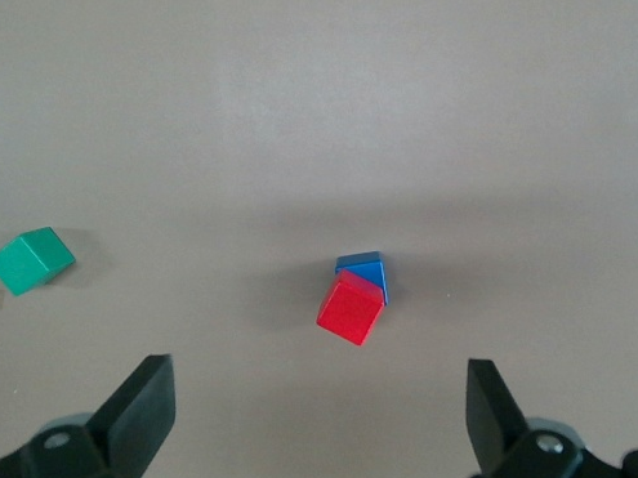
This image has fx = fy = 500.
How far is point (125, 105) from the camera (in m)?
0.552
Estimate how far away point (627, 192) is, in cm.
56.0
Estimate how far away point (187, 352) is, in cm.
57.7
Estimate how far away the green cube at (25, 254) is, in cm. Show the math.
Physical span: about 5.4 cm
Edges: (14, 238), (46, 281)
Span in pixels = sqrt((46 - 14)^2 + (281 - 238)^2) = 54 px
Depth = focal length * physical span / span in pixels = 500 * 5.4 / 54 = 50.0 cm
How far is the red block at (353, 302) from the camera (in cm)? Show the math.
Physical span: about 5.9 cm
Edges: (338, 334), (365, 280)
Span in pixels = sqrt((365 - 338)^2 + (334 - 280)^2) = 60 px
Depth = focal length * physical span / span in pixels = 500 * 5.9 / 60 = 49.2 cm
